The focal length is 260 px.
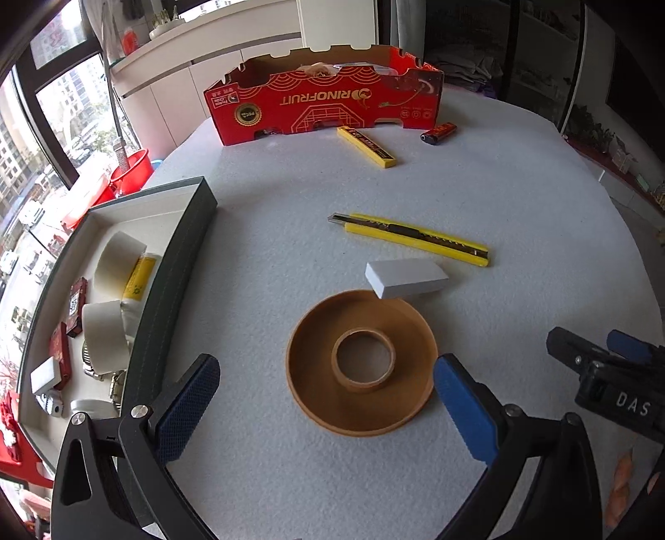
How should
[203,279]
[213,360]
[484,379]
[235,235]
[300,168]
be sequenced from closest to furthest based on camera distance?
1. [213,360]
2. [484,379]
3. [203,279]
4. [235,235]
5. [300,168]

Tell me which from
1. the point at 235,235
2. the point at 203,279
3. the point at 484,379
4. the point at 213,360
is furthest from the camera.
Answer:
the point at 235,235

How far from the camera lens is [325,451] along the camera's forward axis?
0.386ft

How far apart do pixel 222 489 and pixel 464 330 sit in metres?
0.18

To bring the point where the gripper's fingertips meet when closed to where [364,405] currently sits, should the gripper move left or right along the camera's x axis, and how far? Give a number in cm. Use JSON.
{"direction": "right", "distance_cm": 2.1}

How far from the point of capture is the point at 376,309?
0.15 metres

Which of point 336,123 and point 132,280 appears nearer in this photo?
point 132,280

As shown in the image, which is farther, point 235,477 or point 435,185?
point 435,185

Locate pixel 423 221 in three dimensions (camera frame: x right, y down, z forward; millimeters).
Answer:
(79, -50, 193)

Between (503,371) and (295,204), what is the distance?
8.14 inches

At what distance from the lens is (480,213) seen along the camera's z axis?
19.3cm

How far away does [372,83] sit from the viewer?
0.23 metres

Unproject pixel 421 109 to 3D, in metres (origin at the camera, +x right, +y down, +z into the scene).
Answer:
(0.119, -0.220, 0.250)

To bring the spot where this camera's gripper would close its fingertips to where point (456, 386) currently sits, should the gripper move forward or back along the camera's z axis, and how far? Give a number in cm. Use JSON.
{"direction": "back", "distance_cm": 4.7}

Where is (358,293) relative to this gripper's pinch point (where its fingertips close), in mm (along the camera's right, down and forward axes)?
(19, -29, 18)

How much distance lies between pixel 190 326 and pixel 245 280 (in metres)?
0.05

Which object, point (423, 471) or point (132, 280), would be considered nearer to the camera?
point (423, 471)

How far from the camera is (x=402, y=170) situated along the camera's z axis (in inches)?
9.01

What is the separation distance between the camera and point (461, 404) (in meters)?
0.08

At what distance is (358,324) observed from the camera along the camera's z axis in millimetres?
147

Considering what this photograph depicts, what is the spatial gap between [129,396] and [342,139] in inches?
12.50

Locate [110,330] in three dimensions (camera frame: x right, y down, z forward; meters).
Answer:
(-0.133, 0.029, 0.113)

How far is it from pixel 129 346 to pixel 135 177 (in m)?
1.43

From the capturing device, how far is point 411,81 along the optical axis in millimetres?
217

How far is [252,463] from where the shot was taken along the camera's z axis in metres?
0.12

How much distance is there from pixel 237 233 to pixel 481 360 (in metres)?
0.20

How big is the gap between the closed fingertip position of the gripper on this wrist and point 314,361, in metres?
0.01
